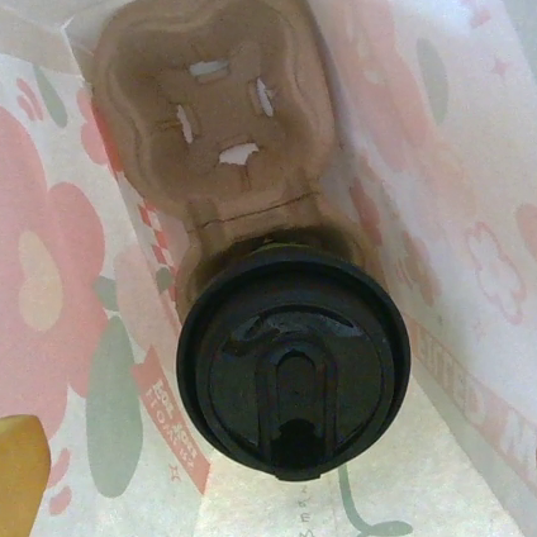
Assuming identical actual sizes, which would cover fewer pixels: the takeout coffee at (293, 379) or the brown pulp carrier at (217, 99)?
the brown pulp carrier
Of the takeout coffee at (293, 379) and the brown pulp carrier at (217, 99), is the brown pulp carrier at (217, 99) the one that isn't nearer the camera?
yes
